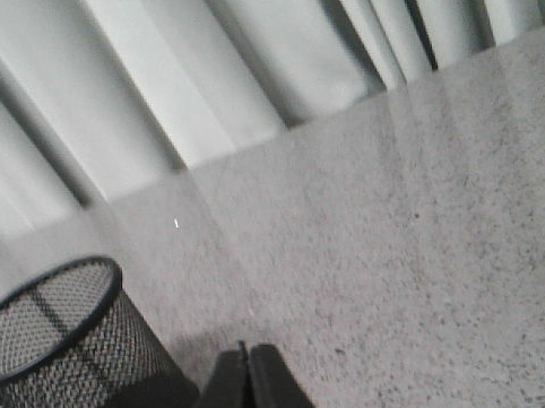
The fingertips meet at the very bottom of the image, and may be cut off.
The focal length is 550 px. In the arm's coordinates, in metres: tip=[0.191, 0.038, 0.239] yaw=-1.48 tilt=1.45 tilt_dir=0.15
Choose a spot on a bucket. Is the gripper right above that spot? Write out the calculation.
Bucket: pixel (66, 358)
Where the gripper would land: below the picture
Error right in the picture ~ -0.103 m
Error up in the picture ~ 0.099 m
Picture right, in the arm's axes = (cos(yaw), sin(yaw)) = (cos(-1.48), sin(-1.48)) = (0.091, -0.996)
Picture up, in the arm's axes = (-sin(yaw), cos(yaw)) = (0.996, 0.091)
Move = error right * picture right + error up * picture up = -0.103 * (0.091, -0.996) + 0.099 * (0.996, 0.091) = (0.089, 0.112) m
New position = tip + move = (0.191, 0.038) + (0.089, 0.112) = (0.280, 0.150) m
Distance to move = sqrt(0.089**2 + 0.112**2) = 0.143 m
Lined up (within 0.02 m)? 0.143 >= 0.02, so no
